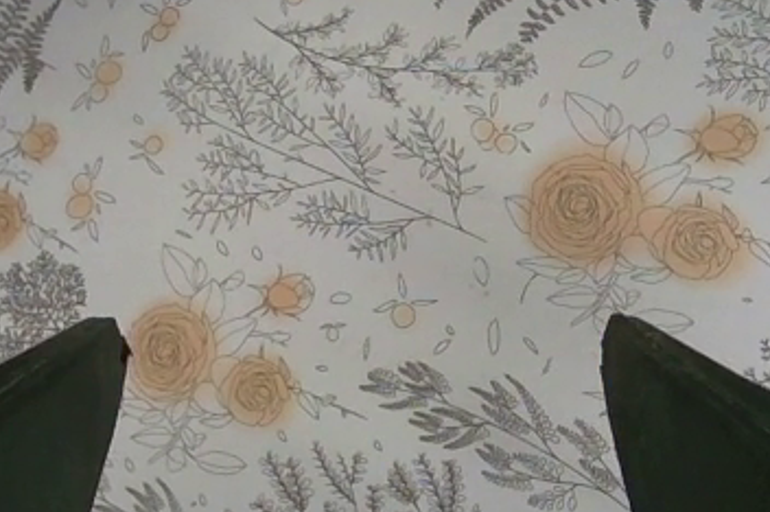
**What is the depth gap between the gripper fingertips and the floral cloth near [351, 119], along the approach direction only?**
173 mm

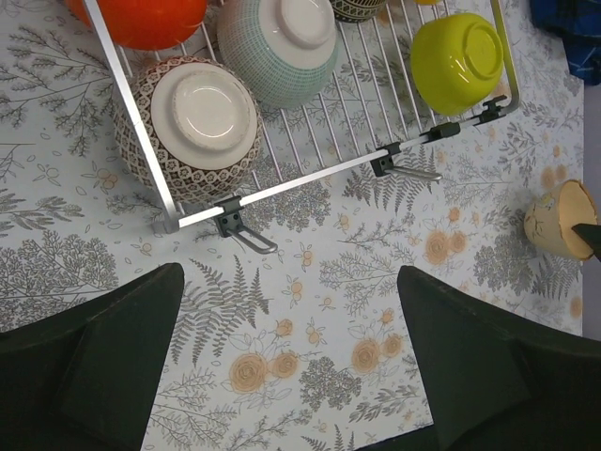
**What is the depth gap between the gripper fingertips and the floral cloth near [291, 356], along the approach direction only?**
64 mm

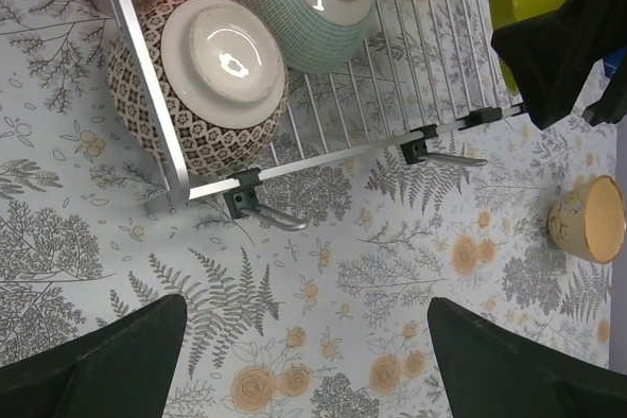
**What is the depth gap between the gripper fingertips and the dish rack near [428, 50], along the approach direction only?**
380 mm

